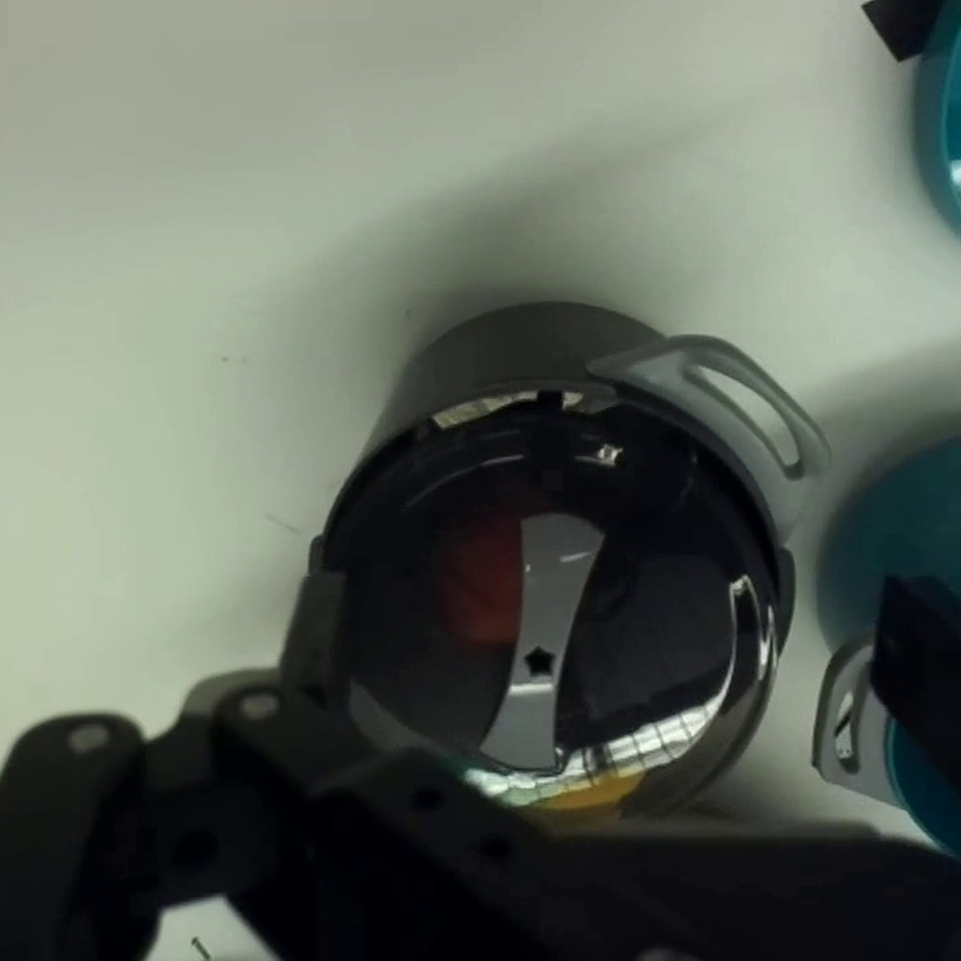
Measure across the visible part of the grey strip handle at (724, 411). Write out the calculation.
Real span ≈ 5.1 cm
Edge pixels: (647, 344), (813, 489)
Span in the image = √((813 − 647)² + (489 − 344)²) = 220 px
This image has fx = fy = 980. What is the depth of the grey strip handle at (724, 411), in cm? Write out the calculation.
Distance = focal length × real span / span in the image = 980 × 5.1 / 220 = 22.7 cm
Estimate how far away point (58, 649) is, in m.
0.37
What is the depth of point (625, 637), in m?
0.23
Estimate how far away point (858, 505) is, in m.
0.32
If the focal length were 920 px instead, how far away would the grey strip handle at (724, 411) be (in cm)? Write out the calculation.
Distance = focal length × real span / span in the image = 920 × 5.1 / 220 = 21.3 cm
